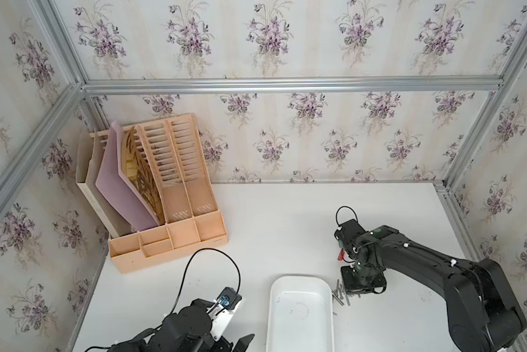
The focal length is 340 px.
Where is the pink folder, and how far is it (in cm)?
(134, 211), 93.5 cm
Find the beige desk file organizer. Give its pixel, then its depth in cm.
(166, 158), 112.0 cm
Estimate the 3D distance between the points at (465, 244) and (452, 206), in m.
0.179
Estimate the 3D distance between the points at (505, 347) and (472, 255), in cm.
63.2
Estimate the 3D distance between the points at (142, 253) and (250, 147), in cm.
49.5
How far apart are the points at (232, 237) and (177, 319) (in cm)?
58.7
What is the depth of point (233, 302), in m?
0.585
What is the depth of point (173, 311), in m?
0.511
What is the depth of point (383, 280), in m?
0.829
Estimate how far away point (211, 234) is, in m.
1.046
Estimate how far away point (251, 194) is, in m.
1.260
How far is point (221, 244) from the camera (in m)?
1.038
